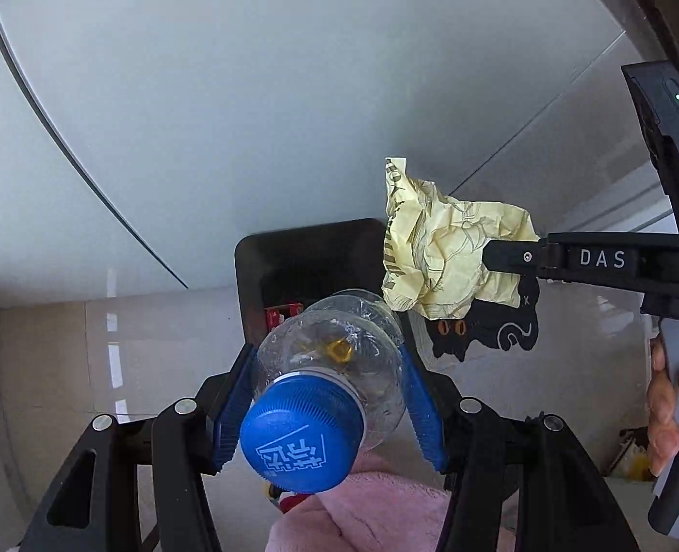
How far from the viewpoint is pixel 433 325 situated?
0.781 metres

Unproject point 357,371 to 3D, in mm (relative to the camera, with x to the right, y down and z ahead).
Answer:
(6, 33, 101)

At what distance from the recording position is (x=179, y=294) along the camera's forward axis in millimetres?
631

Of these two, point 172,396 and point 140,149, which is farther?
point 172,396

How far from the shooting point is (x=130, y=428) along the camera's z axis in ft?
0.212

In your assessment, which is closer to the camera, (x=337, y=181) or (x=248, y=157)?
(x=248, y=157)

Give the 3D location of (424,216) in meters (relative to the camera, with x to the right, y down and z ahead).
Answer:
(0.056, -0.039, 0.188)

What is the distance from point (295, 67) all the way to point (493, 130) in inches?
7.13

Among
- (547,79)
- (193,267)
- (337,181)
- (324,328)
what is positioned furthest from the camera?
(193,267)

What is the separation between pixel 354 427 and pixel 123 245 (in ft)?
1.239

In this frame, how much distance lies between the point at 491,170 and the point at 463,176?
35 millimetres

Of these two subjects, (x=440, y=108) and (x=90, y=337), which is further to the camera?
(x=90, y=337)

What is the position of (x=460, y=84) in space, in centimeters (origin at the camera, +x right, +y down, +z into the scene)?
(8.5, -13.1, 16.3)

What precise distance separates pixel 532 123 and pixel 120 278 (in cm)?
62.8

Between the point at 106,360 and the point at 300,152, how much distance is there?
69.5 cm

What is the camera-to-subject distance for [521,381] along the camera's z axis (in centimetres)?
81.8

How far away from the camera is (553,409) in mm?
829

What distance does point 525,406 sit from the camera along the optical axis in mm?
801

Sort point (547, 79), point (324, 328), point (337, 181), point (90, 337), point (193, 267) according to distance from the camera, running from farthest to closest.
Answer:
point (90, 337) > point (193, 267) > point (337, 181) > point (547, 79) > point (324, 328)

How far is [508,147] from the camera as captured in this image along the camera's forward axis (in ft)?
0.808

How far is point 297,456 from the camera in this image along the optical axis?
2.62 inches

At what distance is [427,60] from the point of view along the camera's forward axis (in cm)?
14.2

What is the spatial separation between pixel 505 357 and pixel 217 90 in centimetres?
97.8
